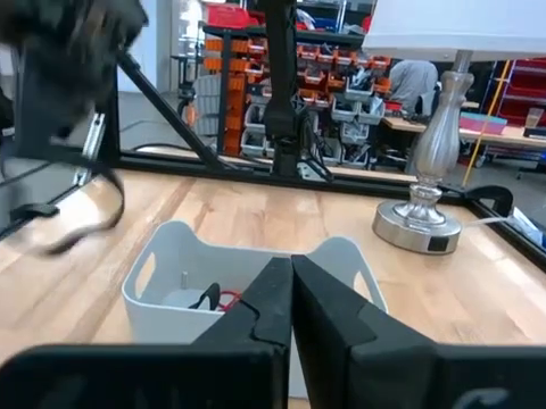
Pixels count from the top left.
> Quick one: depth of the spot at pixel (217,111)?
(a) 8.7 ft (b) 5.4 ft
(a) 8.7 ft
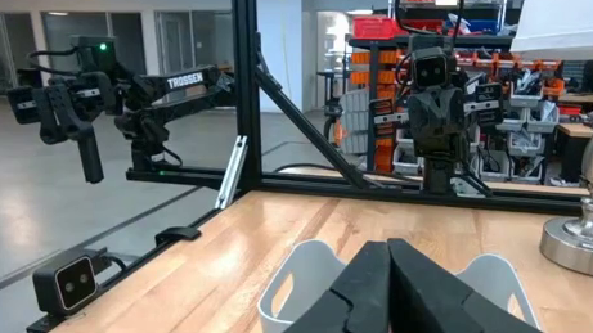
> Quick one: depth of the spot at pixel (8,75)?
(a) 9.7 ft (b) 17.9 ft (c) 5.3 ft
(b) 17.9 ft
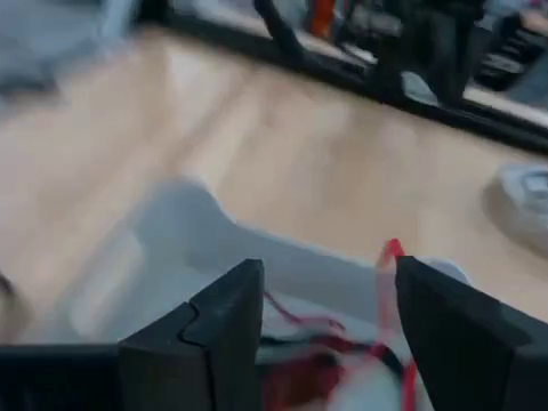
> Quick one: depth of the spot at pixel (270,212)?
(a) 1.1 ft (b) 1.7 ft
(a) 1.1 ft
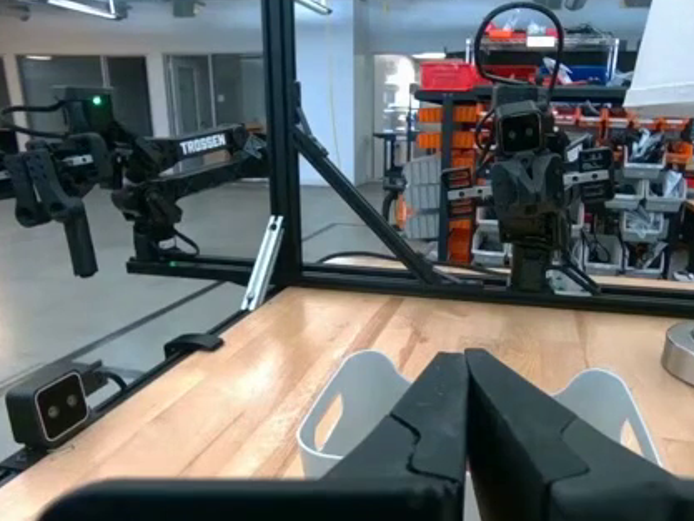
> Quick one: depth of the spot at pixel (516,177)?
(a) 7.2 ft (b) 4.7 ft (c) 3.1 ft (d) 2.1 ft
(d) 2.1 ft
